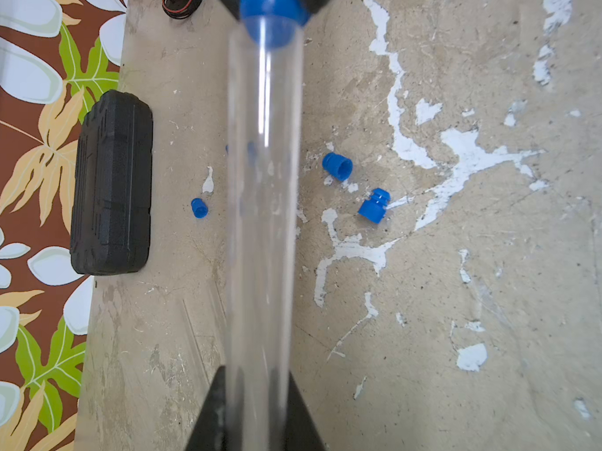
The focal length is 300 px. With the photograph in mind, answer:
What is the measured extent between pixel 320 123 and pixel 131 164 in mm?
278

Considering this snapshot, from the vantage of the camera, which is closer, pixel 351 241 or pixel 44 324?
pixel 351 241

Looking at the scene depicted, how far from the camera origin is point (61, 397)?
1.568 feet

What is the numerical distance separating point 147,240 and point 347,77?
31.9 centimetres

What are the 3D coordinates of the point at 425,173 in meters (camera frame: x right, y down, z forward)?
(0.077, -0.032, 0.207)

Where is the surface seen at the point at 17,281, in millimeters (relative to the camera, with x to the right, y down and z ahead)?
(-468, 88, 422)

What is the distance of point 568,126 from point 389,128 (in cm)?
8.9

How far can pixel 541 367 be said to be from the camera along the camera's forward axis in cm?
17.0

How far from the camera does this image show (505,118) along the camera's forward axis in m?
0.187

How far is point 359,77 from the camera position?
239 millimetres

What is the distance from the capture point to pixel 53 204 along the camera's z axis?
0.461 metres

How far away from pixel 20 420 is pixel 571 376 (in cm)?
68.8

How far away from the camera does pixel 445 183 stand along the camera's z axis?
7.89 inches

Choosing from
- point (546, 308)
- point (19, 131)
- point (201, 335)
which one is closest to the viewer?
point (546, 308)

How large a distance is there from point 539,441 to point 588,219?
0.103 meters

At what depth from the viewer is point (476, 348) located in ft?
0.605

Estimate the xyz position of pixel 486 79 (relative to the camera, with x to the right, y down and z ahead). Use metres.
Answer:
(0.106, -0.081, 0.194)

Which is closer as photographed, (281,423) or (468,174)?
(281,423)

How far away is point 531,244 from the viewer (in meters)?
0.176

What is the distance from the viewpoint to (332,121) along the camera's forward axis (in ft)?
0.815

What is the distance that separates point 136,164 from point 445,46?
37.2cm

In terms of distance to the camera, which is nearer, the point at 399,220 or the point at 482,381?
the point at 482,381

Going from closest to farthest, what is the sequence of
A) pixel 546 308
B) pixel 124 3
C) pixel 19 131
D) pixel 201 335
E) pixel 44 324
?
1. pixel 546 308
2. pixel 201 335
3. pixel 19 131
4. pixel 44 324
5. pixel 124 3
